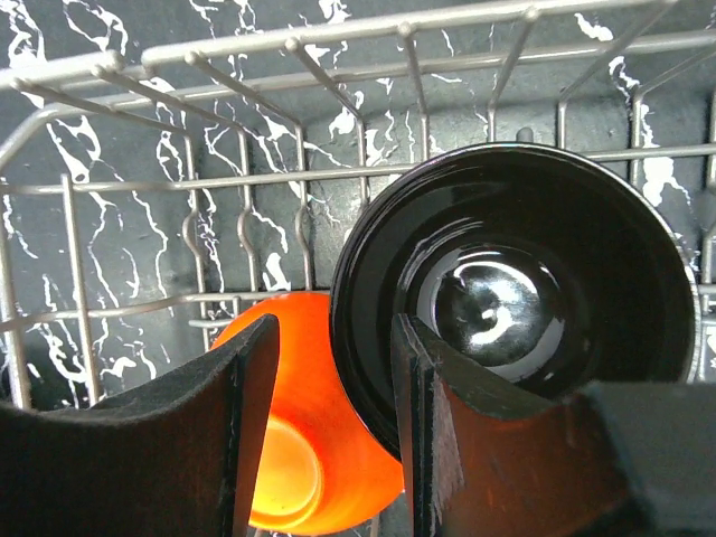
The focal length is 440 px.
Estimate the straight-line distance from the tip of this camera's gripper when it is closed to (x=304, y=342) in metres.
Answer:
0.032

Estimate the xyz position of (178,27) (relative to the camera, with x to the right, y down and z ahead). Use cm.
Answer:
(-8.9, -12.1, 21.5)

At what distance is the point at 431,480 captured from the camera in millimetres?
90

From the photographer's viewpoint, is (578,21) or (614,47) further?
(578,21)

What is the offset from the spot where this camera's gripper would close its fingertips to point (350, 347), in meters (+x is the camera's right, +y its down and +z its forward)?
(0.005, 0.009, 0.001)

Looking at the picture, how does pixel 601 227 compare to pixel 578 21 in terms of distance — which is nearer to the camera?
pixel 601 227

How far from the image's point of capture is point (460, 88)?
194mm

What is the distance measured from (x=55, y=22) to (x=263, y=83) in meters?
0.146

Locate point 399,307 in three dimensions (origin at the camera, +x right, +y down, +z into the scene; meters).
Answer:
(0.015, 0.013, 0.165)

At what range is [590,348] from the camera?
0.513 ft

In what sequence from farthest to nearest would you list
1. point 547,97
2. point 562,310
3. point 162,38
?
1. point 162,38
2. point 547,97
3. point 562,310

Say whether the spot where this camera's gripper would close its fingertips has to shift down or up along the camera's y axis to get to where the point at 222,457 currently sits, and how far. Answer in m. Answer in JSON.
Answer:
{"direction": "down", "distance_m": 0.021}

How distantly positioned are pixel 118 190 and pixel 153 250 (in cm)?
3.7

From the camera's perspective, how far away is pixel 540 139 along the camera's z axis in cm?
19.0

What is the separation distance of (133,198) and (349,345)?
0.157m

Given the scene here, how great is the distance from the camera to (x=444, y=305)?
176mm

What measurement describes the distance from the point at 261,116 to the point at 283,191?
38mm

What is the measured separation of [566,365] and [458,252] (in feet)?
0.189

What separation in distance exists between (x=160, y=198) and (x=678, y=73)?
24.1cm

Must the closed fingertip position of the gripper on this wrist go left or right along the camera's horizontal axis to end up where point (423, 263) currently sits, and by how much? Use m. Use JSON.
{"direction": "right", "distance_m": 0.032}

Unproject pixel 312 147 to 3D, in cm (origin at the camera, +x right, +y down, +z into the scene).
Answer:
(-2.2, -6.0, 21.0)

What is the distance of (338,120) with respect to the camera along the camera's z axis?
0.677 feet

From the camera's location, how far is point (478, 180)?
5.73 inches

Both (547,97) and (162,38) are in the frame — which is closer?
(547,97)

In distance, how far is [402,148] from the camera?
0.202 meters

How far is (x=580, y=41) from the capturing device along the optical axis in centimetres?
18.1

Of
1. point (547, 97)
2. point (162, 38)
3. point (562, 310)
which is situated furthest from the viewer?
point (162, 38)
